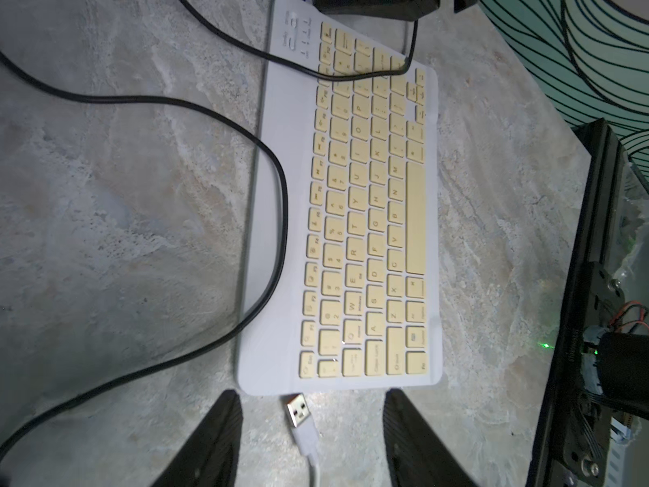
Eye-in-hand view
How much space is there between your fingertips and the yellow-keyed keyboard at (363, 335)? 92mm
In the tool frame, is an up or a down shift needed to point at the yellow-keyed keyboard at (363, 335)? down
